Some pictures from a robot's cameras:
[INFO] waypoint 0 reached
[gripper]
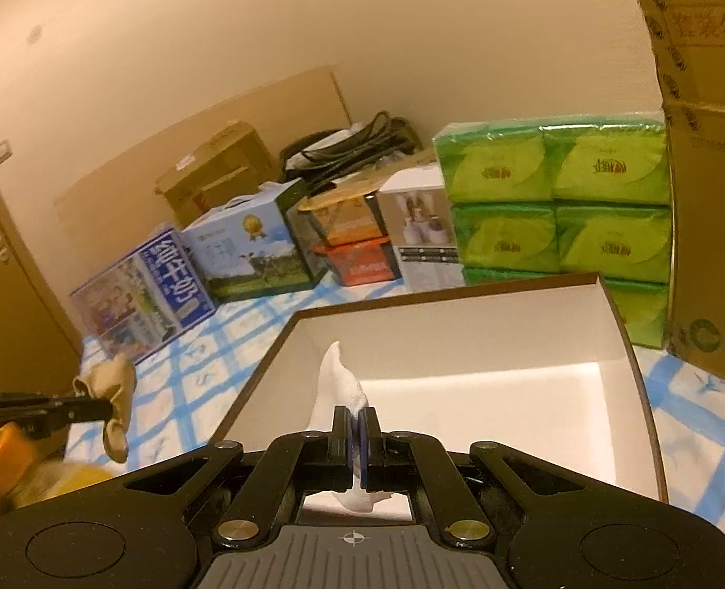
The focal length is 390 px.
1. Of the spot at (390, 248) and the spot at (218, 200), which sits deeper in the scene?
Of the pair the spot at (390, 248) and the spot at (218, 200), the one farther out is the spot at (218, 200).
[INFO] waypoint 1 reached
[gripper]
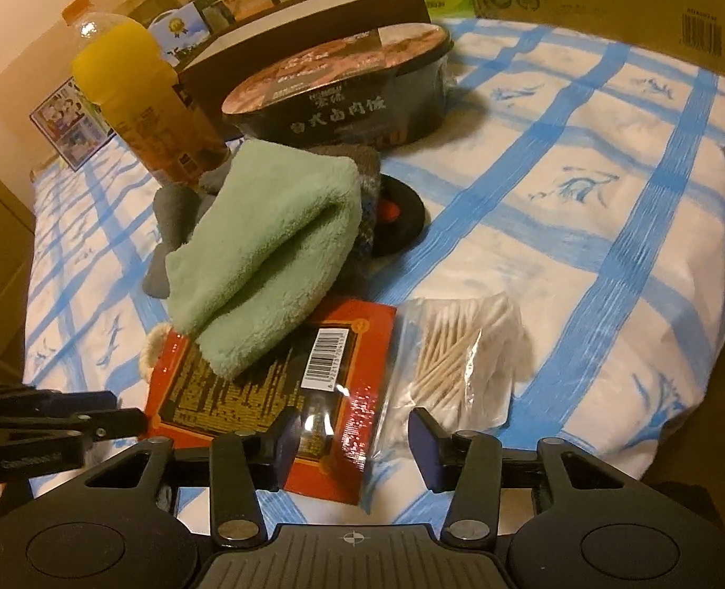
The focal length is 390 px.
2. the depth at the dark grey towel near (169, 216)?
From the lens, the dark grey towel near (169, 216) is about 1.0 ft away.
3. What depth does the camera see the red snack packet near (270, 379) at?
The camera sees the red snack packet near (270, 379) at a depth of 0.7 ft.
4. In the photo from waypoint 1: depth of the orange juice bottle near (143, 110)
From where the picture was taken, the orange juice bottle near (143, 110) is about 1.0 ft away.
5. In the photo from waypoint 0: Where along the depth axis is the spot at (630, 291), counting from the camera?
The spot at (630, 291) sits 1.2 ft from the camera.
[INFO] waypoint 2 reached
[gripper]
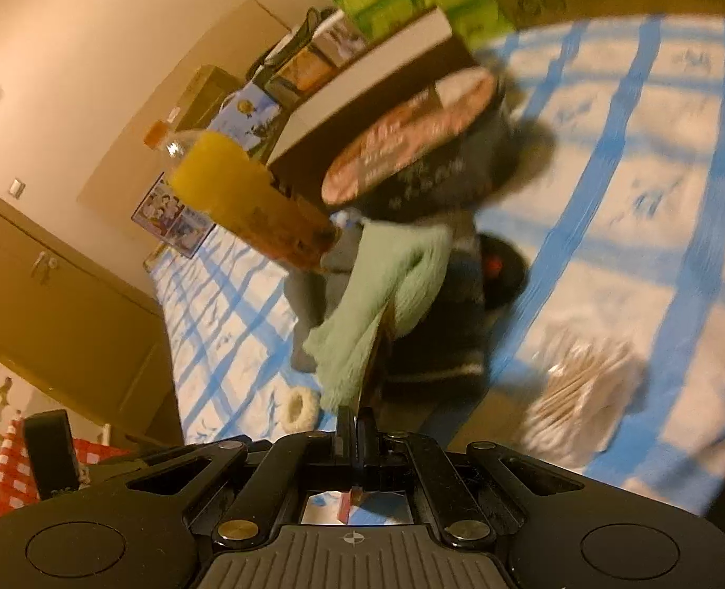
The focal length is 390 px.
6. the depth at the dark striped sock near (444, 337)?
Measured from the camera, the dark striped sock near (444, 337) is 0.9 ft away.
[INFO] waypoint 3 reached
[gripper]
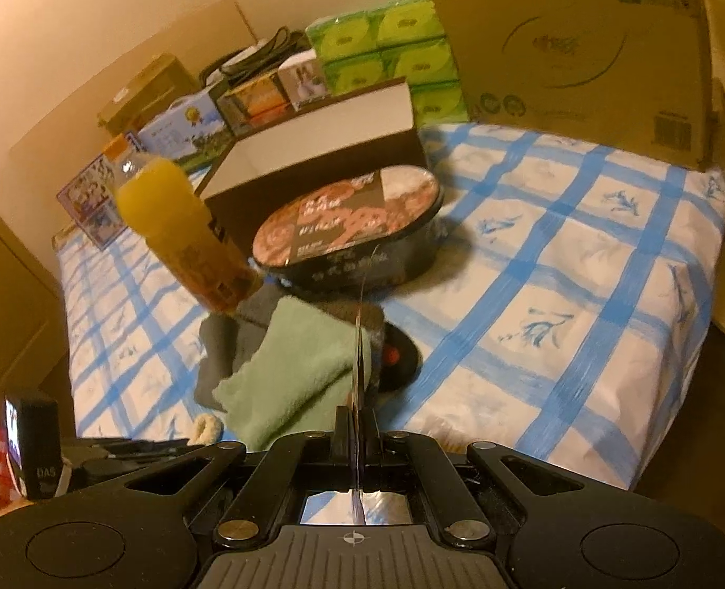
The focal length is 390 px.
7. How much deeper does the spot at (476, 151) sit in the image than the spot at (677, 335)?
The distance from the camera to the spot at (476, 151) exceeds that to the spot at (677, 335) by 0.9 ft.
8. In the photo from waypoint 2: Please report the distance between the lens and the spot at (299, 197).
The z-distance from the camera to the spot at (299, 197) is 1.5 ft.
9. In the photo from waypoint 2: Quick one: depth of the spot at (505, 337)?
The spot at (505, 337) sits 0.9 ft from the camera.
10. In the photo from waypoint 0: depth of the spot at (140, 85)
The distance between the lens and the spot at (140, 85) is 4.1 ft.
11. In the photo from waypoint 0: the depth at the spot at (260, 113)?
The camera is separated from the spot at (260, 113) by 5.0 ft.
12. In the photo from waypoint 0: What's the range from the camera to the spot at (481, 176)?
The range from the camera to the spot at (481, 176) is 1.4 ft.
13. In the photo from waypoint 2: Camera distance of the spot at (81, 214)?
The estimated depth of the spot at (81, 214) from the camera is 5.0 ft.
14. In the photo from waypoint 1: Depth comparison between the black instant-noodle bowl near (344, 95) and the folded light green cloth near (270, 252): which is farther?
From the camera's viewpoint, the farther of the black instant-noodle bowl near (344, 95) and the folded light green cloth near (270, 252) is the black instant-noodle bowl.
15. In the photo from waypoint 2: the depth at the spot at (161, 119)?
As far as I can tell, the spot at (161, 119) is 5.1 ft from the camera.
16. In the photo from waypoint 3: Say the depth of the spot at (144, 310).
The camera sees the spot at (144, 310) at a depth of 2.0 ft.
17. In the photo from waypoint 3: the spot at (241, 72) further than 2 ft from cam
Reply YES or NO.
YES
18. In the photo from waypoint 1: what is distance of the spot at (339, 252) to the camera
The distance between the lens and the spot at (339, 252) is 0.7 ft.
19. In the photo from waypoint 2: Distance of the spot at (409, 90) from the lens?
The spot at (409, 90) lies at roughly 1.3 ft from the camera.
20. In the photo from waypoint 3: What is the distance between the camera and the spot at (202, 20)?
Relative to the camera, the spot at (202, 20) sits at a depth of 4.9 ft.
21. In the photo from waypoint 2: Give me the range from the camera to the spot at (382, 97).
Looking through the camera, the spot at (382, 97) is about 1.3 ft away.
